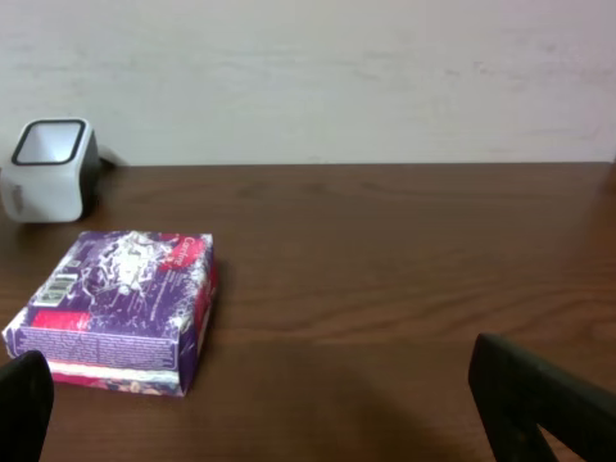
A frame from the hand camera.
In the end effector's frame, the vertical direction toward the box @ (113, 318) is down.
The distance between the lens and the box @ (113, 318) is 261 millimeters.
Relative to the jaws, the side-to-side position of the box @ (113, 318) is 87 millimeters to the left.
